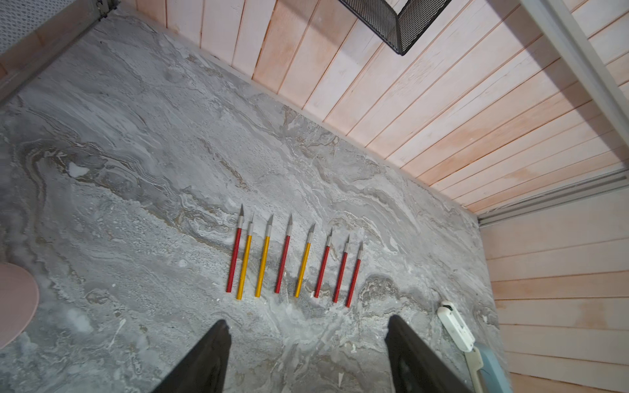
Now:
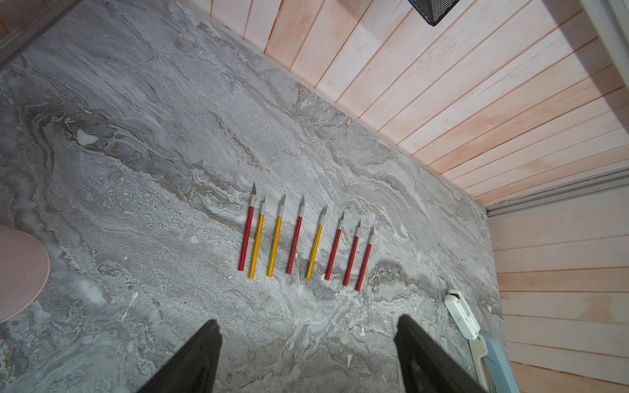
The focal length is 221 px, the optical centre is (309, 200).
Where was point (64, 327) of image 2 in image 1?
[51, 357]
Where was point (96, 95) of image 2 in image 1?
[88, 129]
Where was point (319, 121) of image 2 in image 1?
[307, 141]
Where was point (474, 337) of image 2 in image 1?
[469, 349]
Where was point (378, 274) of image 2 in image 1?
[368, 289]
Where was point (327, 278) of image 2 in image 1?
[316, 295]
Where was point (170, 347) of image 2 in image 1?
[157, 373]
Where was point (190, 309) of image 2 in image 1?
[177, 333]
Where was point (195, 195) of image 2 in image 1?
[183, 220]
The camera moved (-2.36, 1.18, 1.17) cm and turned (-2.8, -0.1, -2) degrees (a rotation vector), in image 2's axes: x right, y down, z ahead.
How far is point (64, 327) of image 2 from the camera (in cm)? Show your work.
In image 1: (51, 357)
Lens distortion: small, but non-square pixels can throw off triangulation
Depth ~ 22.6 cm
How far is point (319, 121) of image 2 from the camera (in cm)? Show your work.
In image 1: (307, 141)
Lens distortion: small
Without the rotation = (307, 141) rotated by (2.8, 0.1, 2) degrees = (310, 129)
Disparity in x = 310 - 319 = -9 px, too small to triangulate
Depth ~ 49.4 cm
